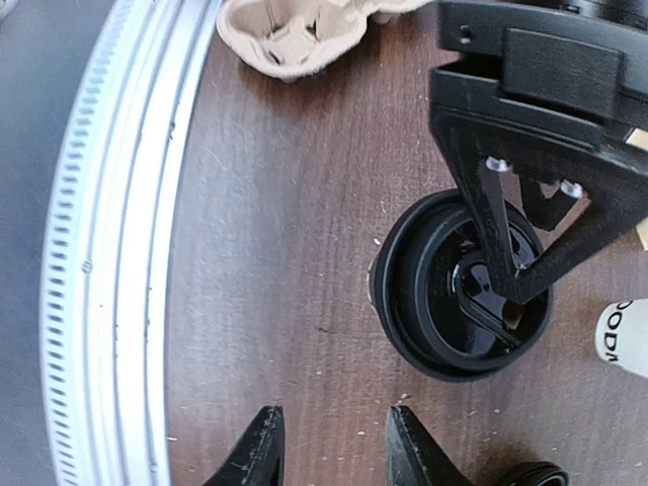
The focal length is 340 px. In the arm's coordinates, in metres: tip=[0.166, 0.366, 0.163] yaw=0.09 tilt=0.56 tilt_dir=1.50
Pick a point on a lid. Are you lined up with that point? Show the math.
Lid: pixel (446, 304)
Going straight down, the gripper lands at: (313, 344)
Offset right in the picture ≈ 0.047 m
Offset up in the picture ≈ 0.033 m
Picture right, in the arm's axes = (cos(yaw), sin(yaw)) = (cos(0.09), sin(0.09)) = (0.996, 0.090)
Picture up, in the arm's axes = (-sin(yaw), cos(yaw)) = (-0.090, 0.996)
Move = offset right · picture right + offset up · picture up = 0.047 · (0.996, 0.090) + 0.033 · (-0.090, 0.996) = (0.044, 0.037) m
New position = tip + move = (0.166, 0.366) + (0.044, 0.037) = (0.210, 0.403) m
Length of the move = √(0.044² + 0.037²) = 0.057 m
Lined up (within 0.02 m)? 0.057 ≥ 0.02, so no
